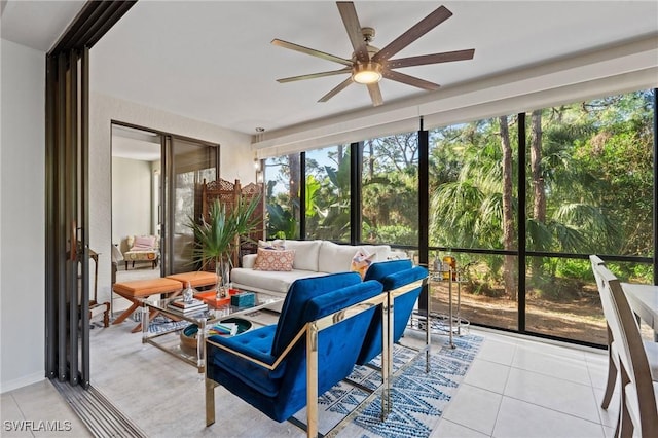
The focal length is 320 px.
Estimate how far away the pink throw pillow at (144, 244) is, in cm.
498.0
